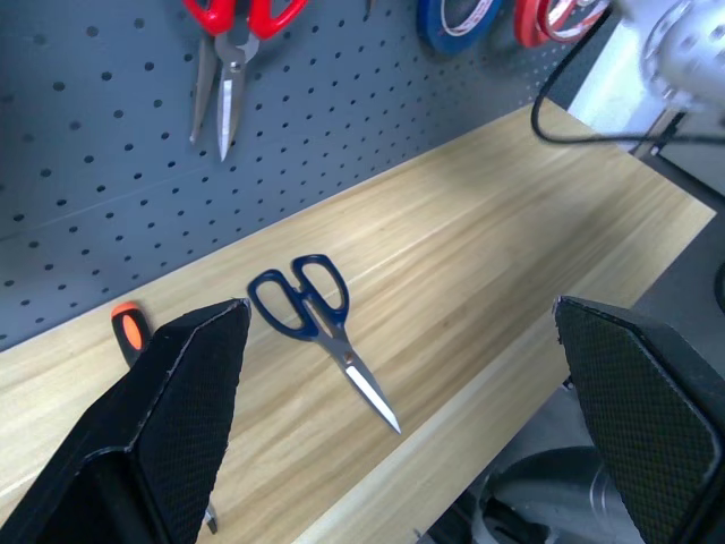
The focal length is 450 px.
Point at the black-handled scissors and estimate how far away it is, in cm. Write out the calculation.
Pixel: (310, 331)
Endpoints: (296, 287), (399, 432)
Apparent size = √((399 − 296)² + (432 − 287)²) = 178 px
Physical size ≈ 15.1 cm
Distance = focal length × physical size ÷ apparent size = 450 × 15.1 ÷ 178 = 38.2 cm
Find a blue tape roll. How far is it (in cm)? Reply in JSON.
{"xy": [449, 40], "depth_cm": 40.2}
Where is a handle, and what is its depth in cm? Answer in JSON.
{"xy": [131, 329], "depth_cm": 34.2}
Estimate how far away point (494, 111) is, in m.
0.591
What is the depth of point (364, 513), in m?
0.300
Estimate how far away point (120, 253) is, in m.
0.343
